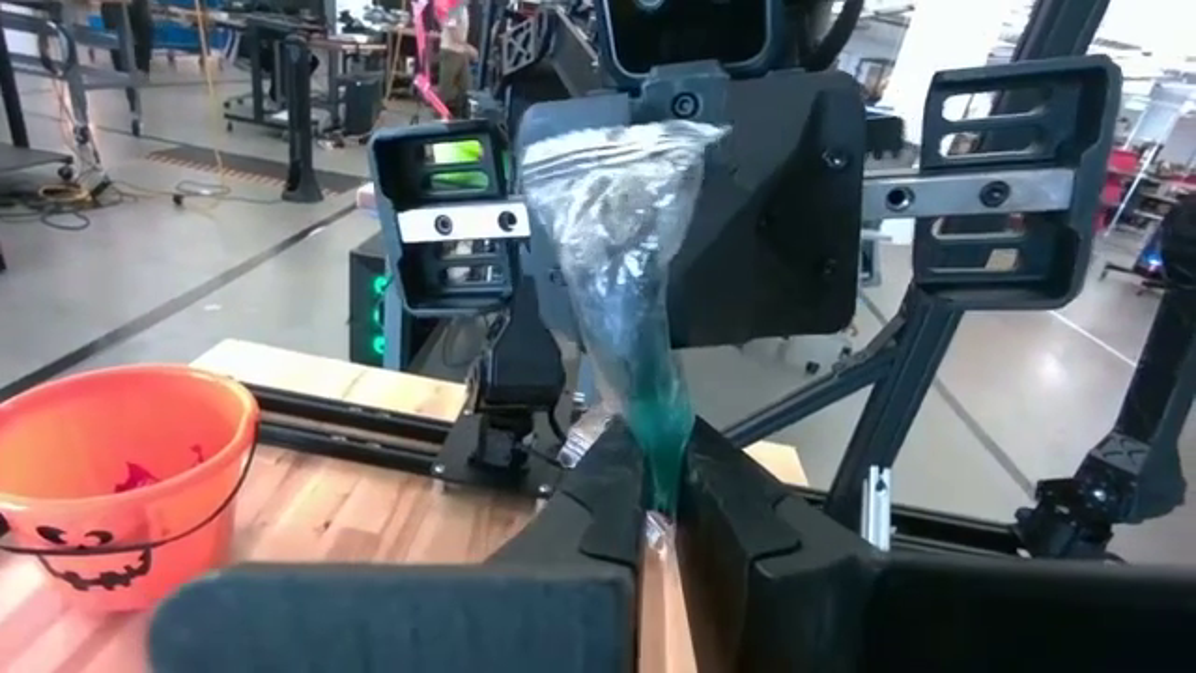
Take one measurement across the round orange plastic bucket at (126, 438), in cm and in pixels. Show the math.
Physical span ≈ 18.4 cm
Edges: (129, 367), (129, 608)
Apparent span = 608 - 367 = 241 px
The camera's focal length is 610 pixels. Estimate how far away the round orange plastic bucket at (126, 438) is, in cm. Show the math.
Distance = focal length × physical span / apparent span = 610 × 18.4 / 241 = 46.6 cm
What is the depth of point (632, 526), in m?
0.066
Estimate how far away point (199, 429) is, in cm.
50.4
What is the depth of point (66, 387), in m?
0.456
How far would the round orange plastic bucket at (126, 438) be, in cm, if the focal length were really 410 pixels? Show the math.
Distance = focal length × physical span / apparent span = 410 × 18.4 / 241 = 31.3 cm
